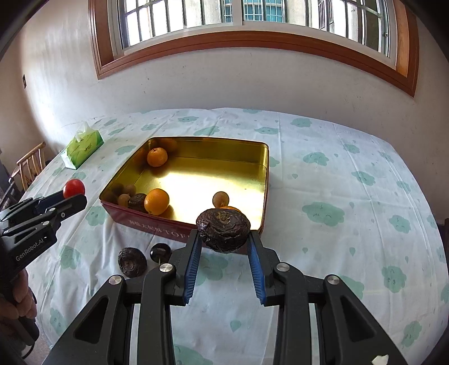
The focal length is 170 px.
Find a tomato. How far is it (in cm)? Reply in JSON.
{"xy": [75, 185], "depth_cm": 13.9}
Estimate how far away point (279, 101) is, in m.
0.560
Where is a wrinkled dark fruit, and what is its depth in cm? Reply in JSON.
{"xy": [223, 230], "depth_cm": 11.1}
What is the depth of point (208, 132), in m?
0.415
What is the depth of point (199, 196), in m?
0.269
